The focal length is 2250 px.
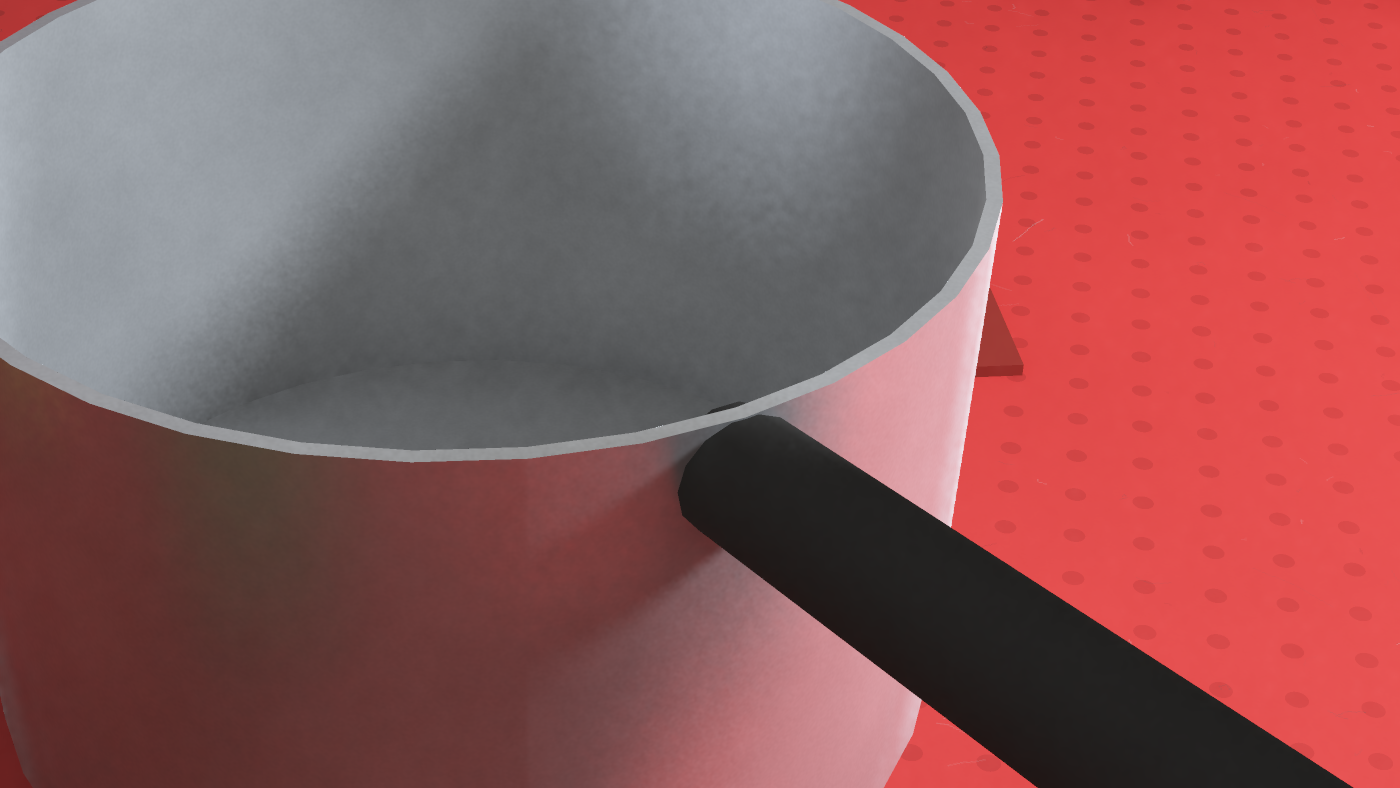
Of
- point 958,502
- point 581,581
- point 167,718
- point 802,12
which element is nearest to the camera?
point 581,581

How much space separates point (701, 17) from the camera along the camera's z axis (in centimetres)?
49.4

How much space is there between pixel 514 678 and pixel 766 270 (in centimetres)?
17.7

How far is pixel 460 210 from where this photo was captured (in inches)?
20.93

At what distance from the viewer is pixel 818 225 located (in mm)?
497

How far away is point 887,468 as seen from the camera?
37.9 cm

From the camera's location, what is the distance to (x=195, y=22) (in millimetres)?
481

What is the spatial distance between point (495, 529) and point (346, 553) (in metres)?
0.023

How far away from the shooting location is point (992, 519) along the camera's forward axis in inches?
20.31

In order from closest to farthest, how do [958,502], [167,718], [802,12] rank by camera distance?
[167,718] → [802,12] → [958,502]

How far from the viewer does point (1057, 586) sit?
0.497m

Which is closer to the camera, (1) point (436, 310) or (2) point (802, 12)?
(2) point (802, 12)

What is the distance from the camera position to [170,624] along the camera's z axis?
1.192ft

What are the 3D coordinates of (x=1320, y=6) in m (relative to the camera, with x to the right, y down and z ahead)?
(0.209, -0.130, 0.756)

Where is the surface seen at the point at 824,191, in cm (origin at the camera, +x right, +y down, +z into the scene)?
(2.7, -4.4, 49.2)

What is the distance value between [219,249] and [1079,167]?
0.266m

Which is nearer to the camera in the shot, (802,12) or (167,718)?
(167,718)

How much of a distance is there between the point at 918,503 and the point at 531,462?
0.091 metres

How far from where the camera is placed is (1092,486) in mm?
528

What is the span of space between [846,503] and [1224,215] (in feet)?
1.142

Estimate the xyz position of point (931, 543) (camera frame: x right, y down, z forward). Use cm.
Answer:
(3.2, 2.0, 30.7)

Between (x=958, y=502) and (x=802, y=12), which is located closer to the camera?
(x=802, y=12)

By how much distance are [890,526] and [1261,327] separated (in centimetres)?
30.3
